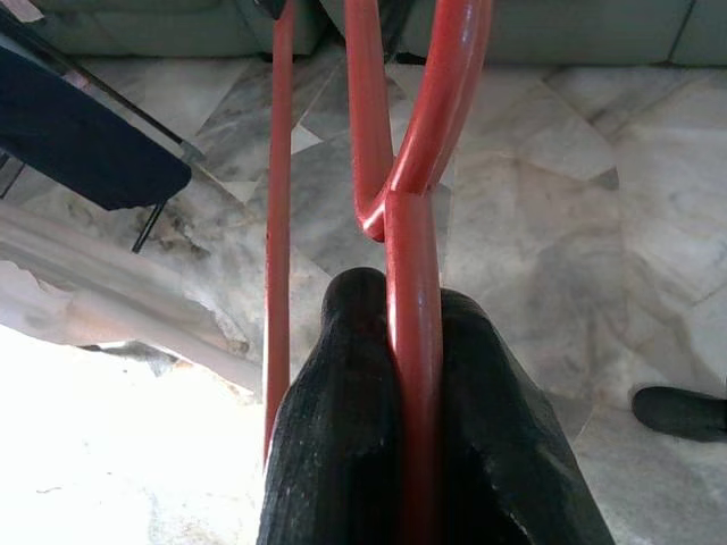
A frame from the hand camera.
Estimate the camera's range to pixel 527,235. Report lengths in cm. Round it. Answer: I'd estimate 88 centimeters.
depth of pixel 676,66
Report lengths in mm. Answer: Approximately 940 millimeters.
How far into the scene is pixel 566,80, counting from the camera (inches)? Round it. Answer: 40 inches, roughly.
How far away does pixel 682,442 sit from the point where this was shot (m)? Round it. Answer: Around 0.67 meters.
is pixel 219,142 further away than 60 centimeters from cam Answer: yep
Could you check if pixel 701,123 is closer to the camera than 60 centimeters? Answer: nope
